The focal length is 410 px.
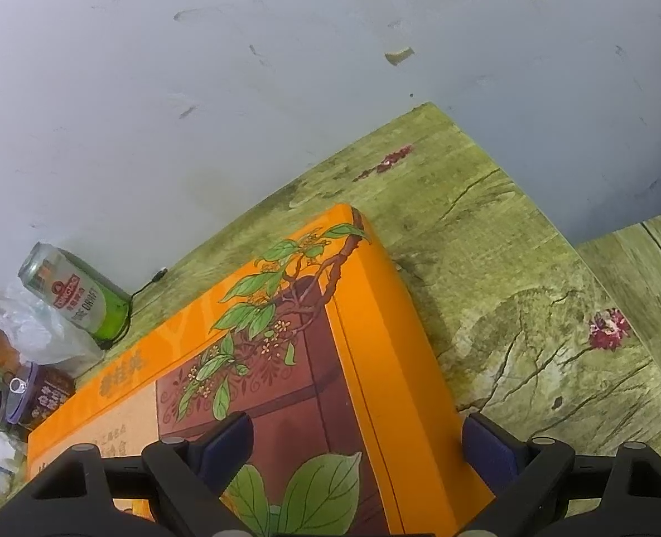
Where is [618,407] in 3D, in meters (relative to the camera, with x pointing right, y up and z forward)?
(0.149, -0.068, 0.168)

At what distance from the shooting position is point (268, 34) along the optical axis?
37.0 centimetres

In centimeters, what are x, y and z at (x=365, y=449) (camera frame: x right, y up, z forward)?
(1.1, -6.1, 13.1)

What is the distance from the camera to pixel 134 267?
1.712 feet

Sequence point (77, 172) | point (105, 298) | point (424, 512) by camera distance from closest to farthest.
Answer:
1. point (424, 512)
2. point (77, 172)
3. point (105, 298)

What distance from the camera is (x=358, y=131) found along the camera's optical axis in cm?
46.1

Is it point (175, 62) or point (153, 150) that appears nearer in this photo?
point (175, 62)

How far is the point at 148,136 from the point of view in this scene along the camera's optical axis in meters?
0.415

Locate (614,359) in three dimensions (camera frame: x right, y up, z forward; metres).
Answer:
(0.155, -0.046, 0.185)

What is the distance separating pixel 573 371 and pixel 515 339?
0.135 feet

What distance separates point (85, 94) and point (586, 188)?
2.261ft

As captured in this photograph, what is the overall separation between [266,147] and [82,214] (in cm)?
24.6

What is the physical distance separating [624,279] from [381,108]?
16.70 inches

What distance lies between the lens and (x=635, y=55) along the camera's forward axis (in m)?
0.406

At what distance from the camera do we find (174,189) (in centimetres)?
46.4

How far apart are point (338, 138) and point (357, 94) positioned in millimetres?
57

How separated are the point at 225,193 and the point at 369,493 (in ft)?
1.377

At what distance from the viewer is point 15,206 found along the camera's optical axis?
1.372ft

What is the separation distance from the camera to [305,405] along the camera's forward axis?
0.154 m

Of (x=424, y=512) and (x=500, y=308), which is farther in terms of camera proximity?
(x=500, y=308)

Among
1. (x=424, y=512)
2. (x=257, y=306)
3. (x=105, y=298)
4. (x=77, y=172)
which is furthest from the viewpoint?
(x=105, y=298)

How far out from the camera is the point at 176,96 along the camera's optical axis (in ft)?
1.294

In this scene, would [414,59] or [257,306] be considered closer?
[257,306]
